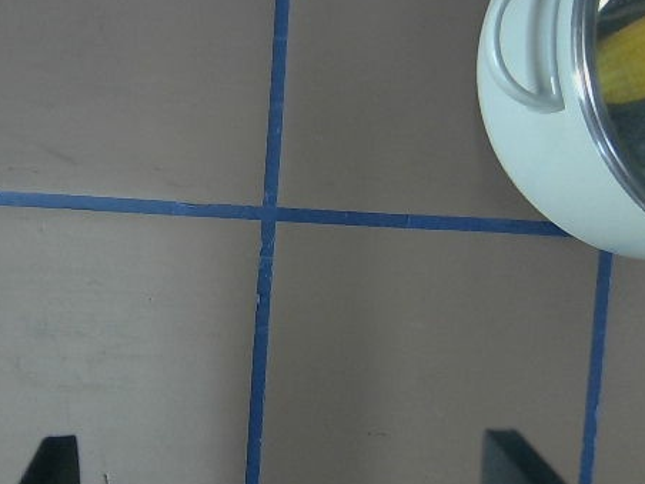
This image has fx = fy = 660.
Looking at the image, is the lid at 642,86 situated on the gripper's left or right?
Answer: It's right for the lid at 642,86.
Give the fingertip-relative position of the corn at 637,59, gripper frame. Round it.
Answer: Travel 0.23 m to the right, 0.12 m up and 0.24 m forward.
For the hand to aim right at the lid at 642,86, up or down according to its camera?
Answer: Move up in the image.
how far forward along the approach axis is the lid at 642,86 relative to the finger tips
Round it.
Answer: Around 0.24 m to go.
